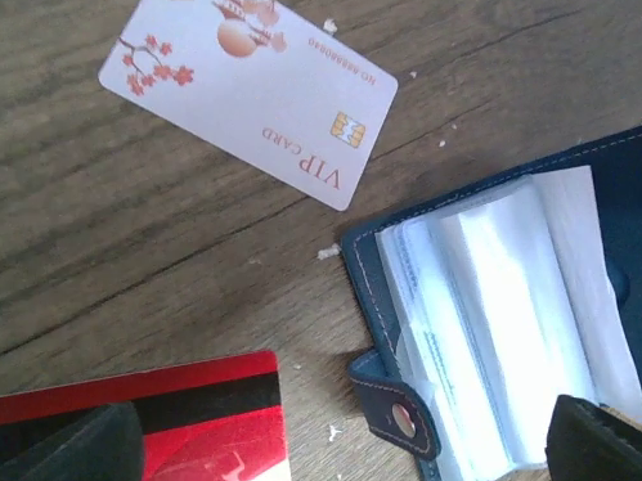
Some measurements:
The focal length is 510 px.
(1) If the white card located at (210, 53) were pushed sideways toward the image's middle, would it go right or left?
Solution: right
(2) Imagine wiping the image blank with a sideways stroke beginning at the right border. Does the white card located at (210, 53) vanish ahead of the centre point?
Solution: no
